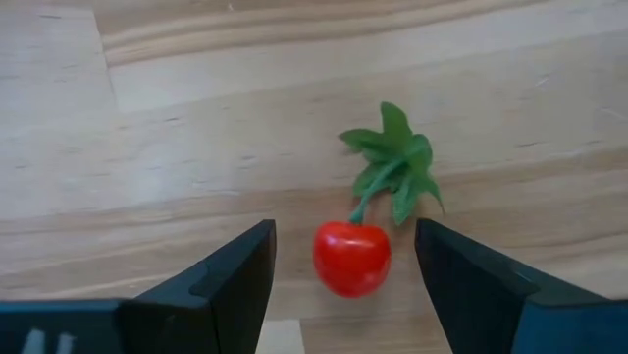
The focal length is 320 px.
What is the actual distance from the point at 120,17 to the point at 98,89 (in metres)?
0.028

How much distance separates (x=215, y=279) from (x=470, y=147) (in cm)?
9.0

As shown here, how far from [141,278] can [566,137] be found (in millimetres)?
166

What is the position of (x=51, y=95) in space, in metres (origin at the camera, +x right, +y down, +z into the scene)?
(-0.104, -0.032, 0.121)

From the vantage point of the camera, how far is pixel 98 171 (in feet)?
0.408

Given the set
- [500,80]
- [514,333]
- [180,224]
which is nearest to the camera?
[514,333]

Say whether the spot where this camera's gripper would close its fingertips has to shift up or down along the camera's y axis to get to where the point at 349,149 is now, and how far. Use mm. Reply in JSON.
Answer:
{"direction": "up", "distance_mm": 28}

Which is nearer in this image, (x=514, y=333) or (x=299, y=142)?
(x=514, y=333)

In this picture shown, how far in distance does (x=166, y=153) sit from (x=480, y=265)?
0.360 ft

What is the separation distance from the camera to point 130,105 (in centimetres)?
11.8

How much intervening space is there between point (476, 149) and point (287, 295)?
0.286 feet

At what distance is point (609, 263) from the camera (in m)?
0.108

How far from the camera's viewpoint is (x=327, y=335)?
0.125m

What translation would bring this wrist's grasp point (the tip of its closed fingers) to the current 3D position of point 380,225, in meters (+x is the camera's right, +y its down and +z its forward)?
(0.012, -0.001, 0.006)

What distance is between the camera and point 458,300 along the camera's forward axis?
79 millimetres

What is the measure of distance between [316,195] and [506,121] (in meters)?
0.069

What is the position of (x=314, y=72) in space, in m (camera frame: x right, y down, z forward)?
(-0.002, -0.036, 0.109)

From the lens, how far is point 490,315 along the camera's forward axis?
67 millimetres

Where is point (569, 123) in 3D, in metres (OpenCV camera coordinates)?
(0.082, -0.018, 0.103)

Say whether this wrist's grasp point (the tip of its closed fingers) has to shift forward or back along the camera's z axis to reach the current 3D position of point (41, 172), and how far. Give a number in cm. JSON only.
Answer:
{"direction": "forward", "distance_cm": 1.8}

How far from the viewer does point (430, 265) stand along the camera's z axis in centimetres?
9.4

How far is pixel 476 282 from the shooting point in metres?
0.072

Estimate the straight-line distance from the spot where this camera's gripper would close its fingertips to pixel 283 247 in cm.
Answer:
2.8

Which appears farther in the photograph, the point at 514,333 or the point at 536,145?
the point at 536,145

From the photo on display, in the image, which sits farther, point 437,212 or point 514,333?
point 437,212

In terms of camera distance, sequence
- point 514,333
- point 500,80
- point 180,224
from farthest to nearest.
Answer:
1. point 180,224
2. point 500,80
3. point 514,333

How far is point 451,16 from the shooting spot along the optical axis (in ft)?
0.332
